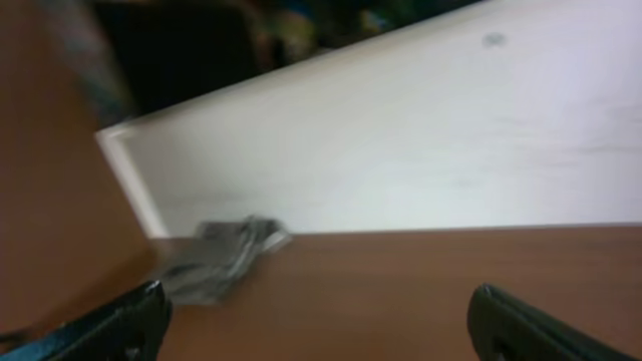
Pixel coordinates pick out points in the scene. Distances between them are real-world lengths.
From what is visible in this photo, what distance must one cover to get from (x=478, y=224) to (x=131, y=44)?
96.3 cm

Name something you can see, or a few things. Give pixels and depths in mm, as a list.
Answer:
- trousers (217, 263): 700 mm
- wall (421, 140): 609 mm

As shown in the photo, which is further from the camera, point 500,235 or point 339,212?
point 339,212

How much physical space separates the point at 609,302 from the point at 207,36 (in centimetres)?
90.9

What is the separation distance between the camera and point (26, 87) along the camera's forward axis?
32.14 inches

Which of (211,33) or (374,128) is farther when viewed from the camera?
(211,33)

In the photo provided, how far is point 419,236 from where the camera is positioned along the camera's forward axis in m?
0.662

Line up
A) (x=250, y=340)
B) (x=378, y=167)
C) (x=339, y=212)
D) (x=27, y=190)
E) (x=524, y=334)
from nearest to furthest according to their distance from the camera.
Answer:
(x=524, y=334) → (x=250, y=340) → (x=378, y=167) → (x=339, y=212) → (x=27, y=190)

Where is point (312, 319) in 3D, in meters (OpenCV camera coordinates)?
(-0.009, 0.227, 0.526)

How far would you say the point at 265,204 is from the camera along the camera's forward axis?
838 millimetres

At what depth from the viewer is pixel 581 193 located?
0.534 metres

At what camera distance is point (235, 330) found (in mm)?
553

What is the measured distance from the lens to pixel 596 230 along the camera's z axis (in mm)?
526

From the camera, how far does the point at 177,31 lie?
825mm

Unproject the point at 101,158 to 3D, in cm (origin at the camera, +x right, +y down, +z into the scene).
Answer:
(-64.9, -6.1, 96.8)

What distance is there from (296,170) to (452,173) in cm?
33.6

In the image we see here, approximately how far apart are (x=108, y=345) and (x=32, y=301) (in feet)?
3.327

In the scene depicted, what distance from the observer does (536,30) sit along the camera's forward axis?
47.4 cm
